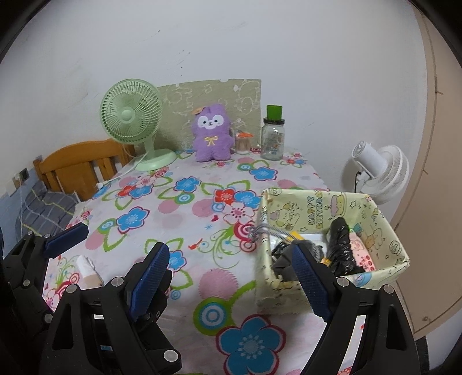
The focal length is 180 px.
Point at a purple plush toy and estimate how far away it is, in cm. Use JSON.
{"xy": [213, 134], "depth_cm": 57.0}
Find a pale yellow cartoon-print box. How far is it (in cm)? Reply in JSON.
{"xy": [332, 202], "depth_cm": 25.3}
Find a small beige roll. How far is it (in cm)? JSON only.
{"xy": [86, 268], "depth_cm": 23.1}
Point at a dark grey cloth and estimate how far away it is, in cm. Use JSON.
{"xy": [282, 261], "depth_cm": 17.8}
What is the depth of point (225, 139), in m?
0.584
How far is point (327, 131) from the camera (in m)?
0.658
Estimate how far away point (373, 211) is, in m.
0.216
